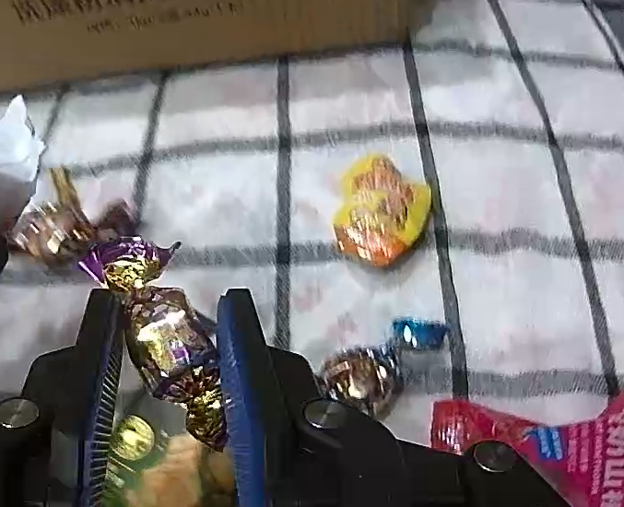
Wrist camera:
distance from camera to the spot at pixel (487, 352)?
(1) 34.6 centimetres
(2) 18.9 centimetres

2

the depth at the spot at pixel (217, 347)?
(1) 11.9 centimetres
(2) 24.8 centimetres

1

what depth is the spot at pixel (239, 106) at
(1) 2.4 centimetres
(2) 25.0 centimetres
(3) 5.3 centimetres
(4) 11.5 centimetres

2

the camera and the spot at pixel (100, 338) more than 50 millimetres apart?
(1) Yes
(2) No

1

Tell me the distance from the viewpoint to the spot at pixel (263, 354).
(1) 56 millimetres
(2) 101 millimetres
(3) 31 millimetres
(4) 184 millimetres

2

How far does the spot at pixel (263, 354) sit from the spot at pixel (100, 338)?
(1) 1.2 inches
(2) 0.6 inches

1

